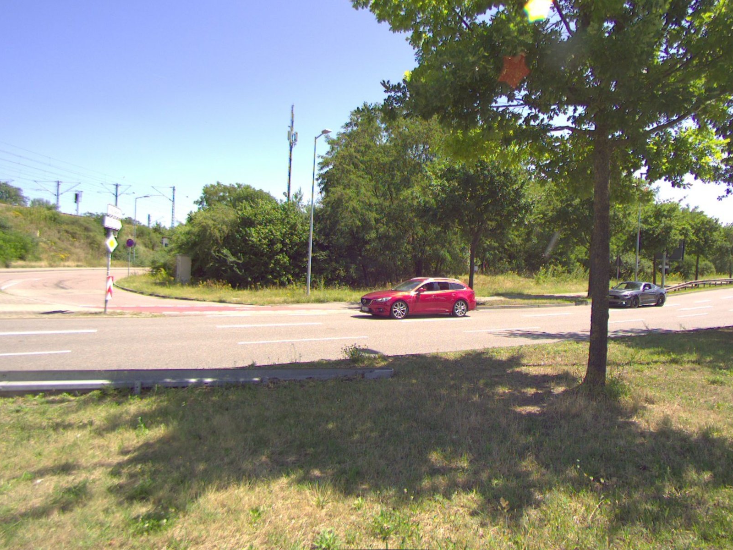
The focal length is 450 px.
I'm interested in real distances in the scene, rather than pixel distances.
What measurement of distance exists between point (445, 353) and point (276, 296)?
1707 centimetres

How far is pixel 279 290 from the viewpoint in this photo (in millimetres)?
25118

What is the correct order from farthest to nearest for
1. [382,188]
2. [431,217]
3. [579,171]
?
[382,188] > [431,217] > [579,171]

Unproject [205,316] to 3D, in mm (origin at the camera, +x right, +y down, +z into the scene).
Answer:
(-4999, 1244, 14288)

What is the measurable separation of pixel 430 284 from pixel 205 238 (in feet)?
54.5

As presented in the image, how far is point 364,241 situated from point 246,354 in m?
27.0

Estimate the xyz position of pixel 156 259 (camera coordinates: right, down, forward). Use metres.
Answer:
(-17.53, -1.26, 38.89)

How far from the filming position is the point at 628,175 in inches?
230

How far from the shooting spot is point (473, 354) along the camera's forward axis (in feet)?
24.6

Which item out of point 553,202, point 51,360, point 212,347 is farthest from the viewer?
point 553,202

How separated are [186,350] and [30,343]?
330cm

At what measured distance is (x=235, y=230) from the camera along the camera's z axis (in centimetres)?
2850

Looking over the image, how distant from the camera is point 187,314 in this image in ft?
49.5

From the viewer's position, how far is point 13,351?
815cm

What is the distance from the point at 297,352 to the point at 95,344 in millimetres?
3916

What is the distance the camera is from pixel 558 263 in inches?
1626

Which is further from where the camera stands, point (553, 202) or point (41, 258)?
point (41, 258)

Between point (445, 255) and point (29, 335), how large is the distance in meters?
25.3

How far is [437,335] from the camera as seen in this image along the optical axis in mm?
10739

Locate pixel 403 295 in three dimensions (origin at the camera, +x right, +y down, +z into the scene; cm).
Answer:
(134, 72, 1603)

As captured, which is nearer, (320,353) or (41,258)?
(320,353)

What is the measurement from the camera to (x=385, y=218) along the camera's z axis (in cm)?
3118

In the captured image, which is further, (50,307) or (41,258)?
(41,258)
